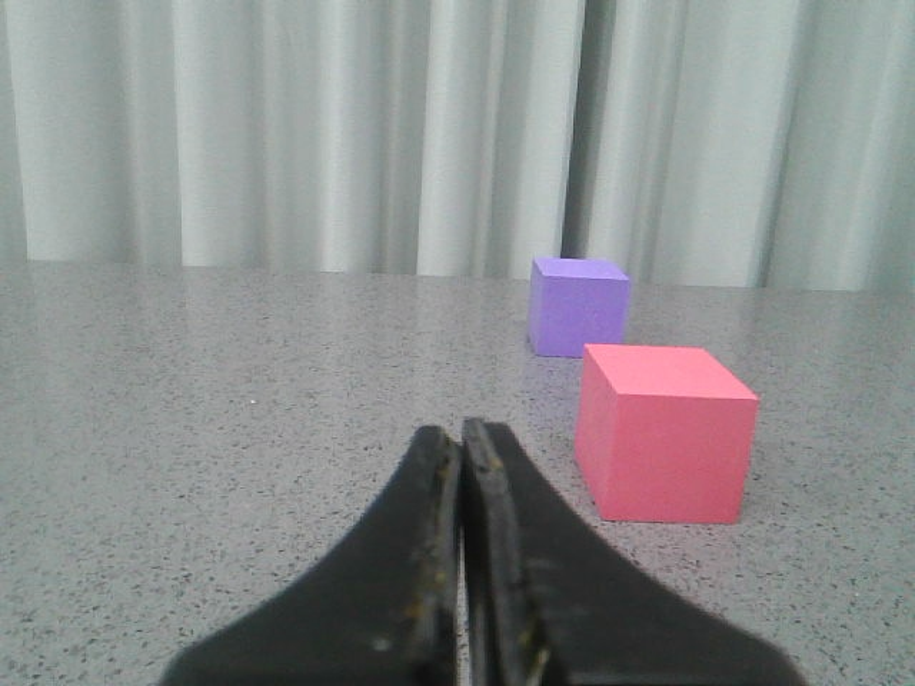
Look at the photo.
(1) From the camera's point of view, is the purple cube @ x=579, y=296 or the red-pink block @ x=665, y=415 farther away? Answer in a sentence.
Solution: That would be the purple cube.
(2) Check whether the purple cube @ x=579, y=296 measures more than 11 centimeters from side to side.
Solution: No.
(3) is the red-pink block @ x=665, y=415 over 5 centimeters wide
Solution: Yes.
